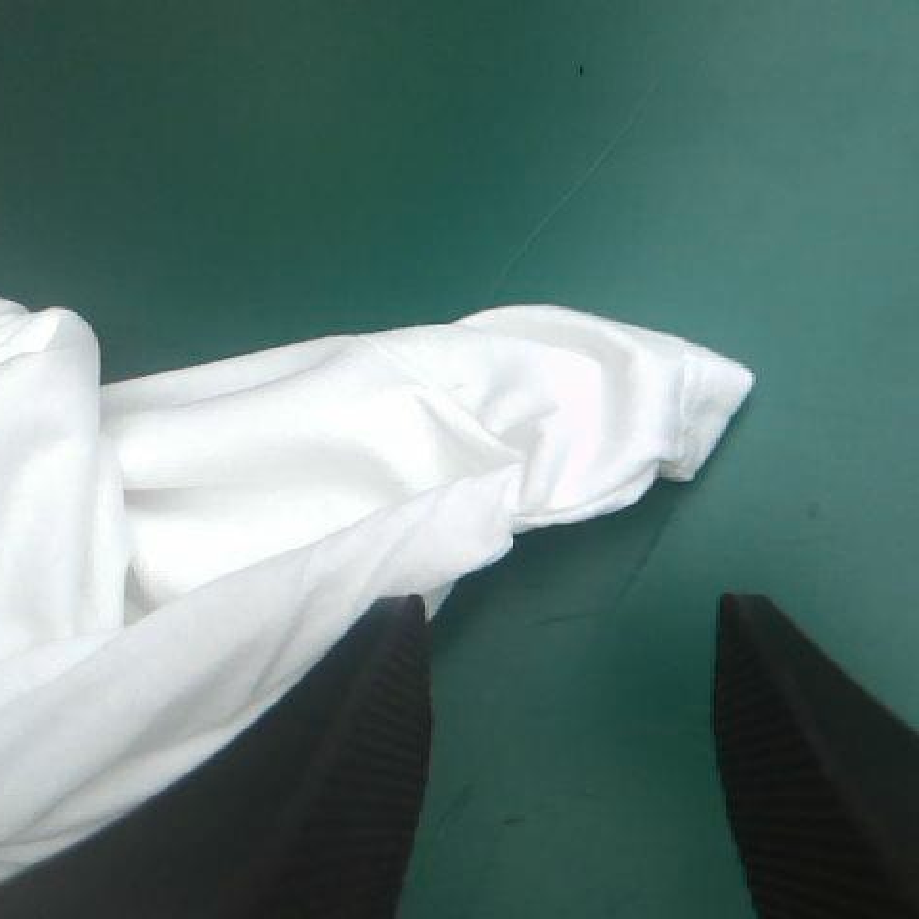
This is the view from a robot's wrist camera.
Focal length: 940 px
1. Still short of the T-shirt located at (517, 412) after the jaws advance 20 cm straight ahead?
no
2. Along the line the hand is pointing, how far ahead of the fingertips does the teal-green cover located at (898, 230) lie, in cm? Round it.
15
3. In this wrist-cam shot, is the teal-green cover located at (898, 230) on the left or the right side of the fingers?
right
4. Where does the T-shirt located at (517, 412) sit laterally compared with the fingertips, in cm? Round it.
left: 1
